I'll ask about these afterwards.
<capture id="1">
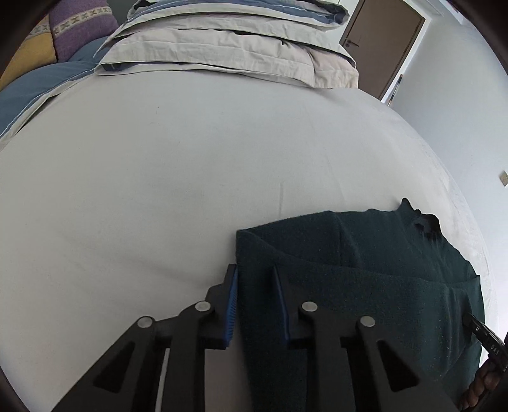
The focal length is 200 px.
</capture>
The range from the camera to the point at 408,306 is 5 inches.
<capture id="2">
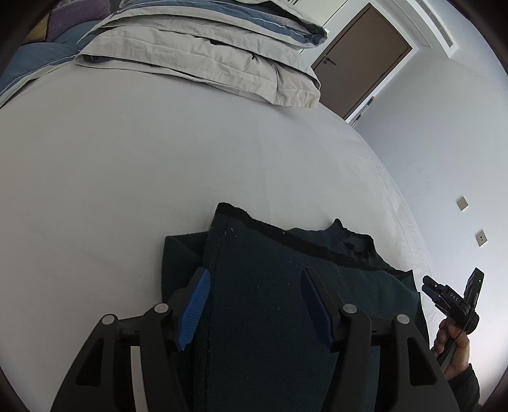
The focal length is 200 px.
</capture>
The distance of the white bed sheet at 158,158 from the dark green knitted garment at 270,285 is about 7 inches.
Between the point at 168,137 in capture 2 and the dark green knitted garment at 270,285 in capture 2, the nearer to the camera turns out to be the dark green knitted garment at 270,285 in capture 2.
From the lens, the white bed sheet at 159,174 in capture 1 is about 6 inches away.
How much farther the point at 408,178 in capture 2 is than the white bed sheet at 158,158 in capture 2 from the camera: 48 inches.
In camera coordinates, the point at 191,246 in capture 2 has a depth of 6 inches.
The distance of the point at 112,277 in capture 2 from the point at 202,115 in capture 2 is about 11 inches.
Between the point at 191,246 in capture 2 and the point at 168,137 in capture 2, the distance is 6 inches.
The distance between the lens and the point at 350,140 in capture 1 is 12 inches.
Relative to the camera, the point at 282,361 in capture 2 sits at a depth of 5 inches.
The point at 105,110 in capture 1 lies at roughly 8 inches from the camera.
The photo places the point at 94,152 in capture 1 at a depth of 6 inches.
